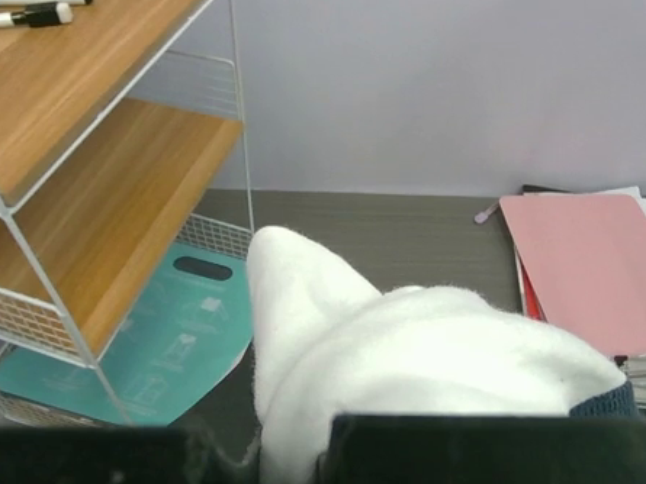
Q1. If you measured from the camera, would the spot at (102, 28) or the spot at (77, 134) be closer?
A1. the spot at (77, 134)

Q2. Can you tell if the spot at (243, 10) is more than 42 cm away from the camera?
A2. yes

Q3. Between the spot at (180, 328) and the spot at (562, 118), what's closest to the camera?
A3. the spot at (180, 328)

